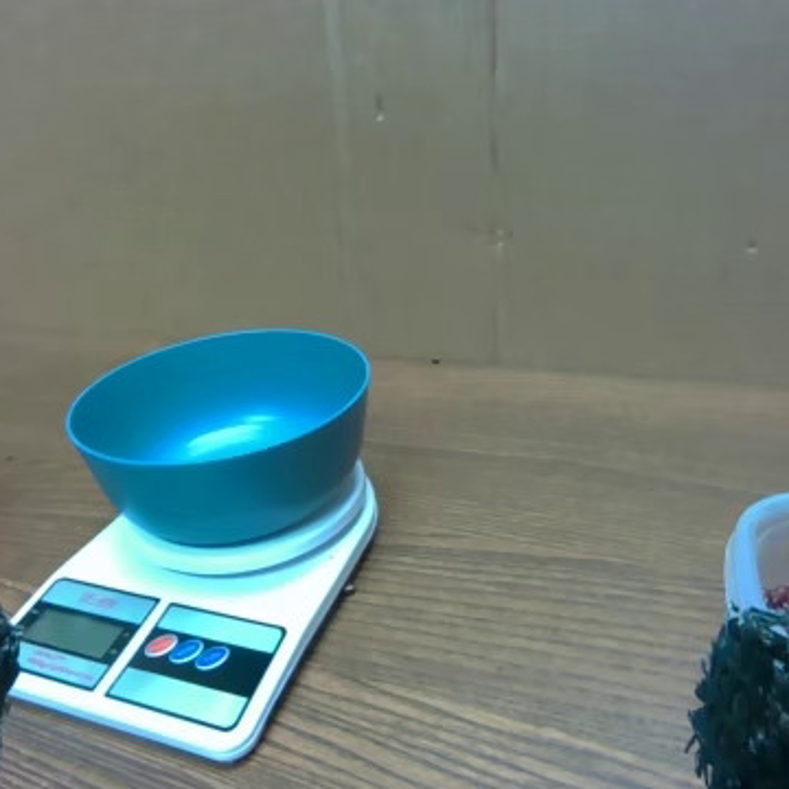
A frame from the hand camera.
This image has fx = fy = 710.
Q1. If the camera pans steadily, which direction, right or left, keeps the bowl at x=213, y=428 in view the longest?
A1. Left

Q2. Suppose I mirror this picture across its horizontal axis. Would the white scale at x=169, y=627 then appear on the right or left?
A2. Left

Q3. To find the bowl at x=213, y=428 in a copy of this photo flipped top-to-bottom, should you look on the right or left?
A3. Left

